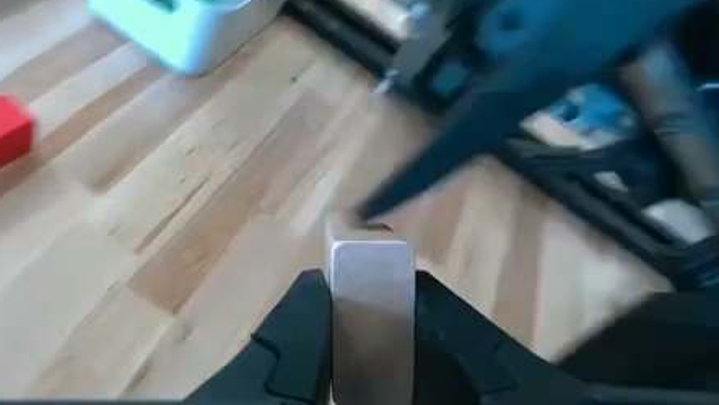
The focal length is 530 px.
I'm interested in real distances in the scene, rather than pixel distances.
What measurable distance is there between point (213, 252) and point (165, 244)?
35 mm

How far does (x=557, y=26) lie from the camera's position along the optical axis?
0.115 m

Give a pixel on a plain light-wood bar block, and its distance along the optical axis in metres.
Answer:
[371,301], 0.091 metres

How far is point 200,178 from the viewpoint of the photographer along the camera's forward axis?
40.3cm

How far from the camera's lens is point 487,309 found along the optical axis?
474 millimetres

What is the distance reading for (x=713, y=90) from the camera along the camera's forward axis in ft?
0.421

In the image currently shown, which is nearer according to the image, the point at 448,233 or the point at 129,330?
the point at 129,330

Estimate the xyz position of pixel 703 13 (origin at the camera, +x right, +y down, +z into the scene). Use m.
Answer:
(0.077, -0.042, 0.124)

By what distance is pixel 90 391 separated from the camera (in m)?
0.279

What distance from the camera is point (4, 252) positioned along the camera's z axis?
0.979 feet

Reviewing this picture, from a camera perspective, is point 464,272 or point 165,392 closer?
point 165,392

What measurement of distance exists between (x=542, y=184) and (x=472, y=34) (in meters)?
0.197

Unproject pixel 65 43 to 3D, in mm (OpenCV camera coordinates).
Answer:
(-242, -131, 415)

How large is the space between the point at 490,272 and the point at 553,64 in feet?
1.351

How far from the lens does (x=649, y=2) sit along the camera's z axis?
0.362ft

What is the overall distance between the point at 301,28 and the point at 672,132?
517 millimetres

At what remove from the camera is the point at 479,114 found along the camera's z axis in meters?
0.113

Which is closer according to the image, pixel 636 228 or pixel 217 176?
pixel 217 176
